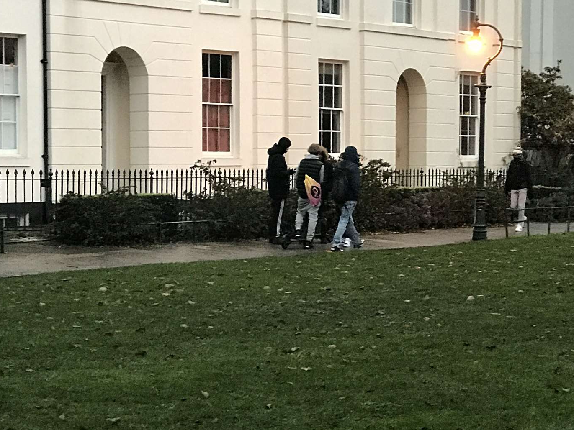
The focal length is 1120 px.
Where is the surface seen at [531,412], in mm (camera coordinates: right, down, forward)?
(1723, 1389, 7881)

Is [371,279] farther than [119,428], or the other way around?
[371,279]

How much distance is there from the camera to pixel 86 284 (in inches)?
522

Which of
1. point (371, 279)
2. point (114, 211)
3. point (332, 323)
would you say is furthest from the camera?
point (114, 211)

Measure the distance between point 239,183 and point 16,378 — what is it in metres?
12.3

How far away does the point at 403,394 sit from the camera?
841 cm

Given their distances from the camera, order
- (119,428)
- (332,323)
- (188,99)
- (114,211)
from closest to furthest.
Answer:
(119,428) < (332,323) < (114,211) < (188,99)

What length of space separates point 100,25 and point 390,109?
866 centimetres

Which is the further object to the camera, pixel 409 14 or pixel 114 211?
pixel 409 14

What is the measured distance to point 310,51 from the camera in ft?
85.9

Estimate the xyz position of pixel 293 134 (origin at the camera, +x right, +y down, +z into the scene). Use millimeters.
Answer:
(145, -1852, 25881)

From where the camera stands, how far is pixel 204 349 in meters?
9.95

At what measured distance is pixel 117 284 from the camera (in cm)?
1332

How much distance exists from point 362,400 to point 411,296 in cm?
476

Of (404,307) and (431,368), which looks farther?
(404,307)

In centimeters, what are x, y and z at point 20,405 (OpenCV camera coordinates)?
(-189, 135, 794)

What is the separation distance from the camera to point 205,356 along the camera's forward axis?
9658mm

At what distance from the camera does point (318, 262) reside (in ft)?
52.1

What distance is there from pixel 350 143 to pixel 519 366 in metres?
18.3

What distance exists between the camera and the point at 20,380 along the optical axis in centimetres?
861

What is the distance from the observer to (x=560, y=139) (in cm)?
3053

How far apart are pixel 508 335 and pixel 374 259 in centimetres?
576

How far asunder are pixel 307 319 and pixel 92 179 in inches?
427
